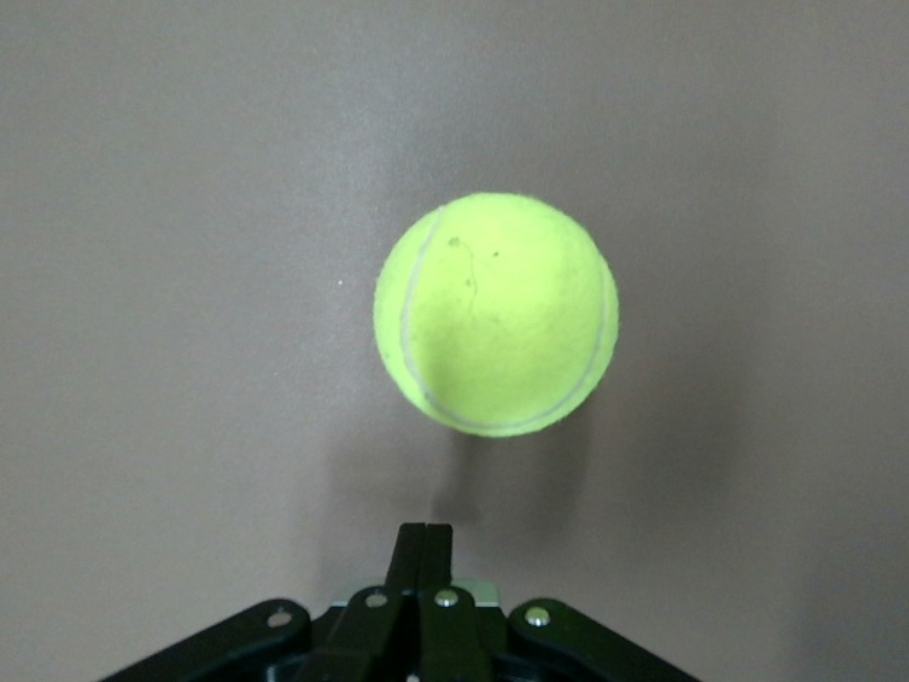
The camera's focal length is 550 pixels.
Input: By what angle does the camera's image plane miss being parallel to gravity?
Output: 86°
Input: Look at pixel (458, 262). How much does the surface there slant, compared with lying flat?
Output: 18°
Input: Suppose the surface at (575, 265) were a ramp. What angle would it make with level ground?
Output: 37°
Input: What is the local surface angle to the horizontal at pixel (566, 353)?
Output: 27°
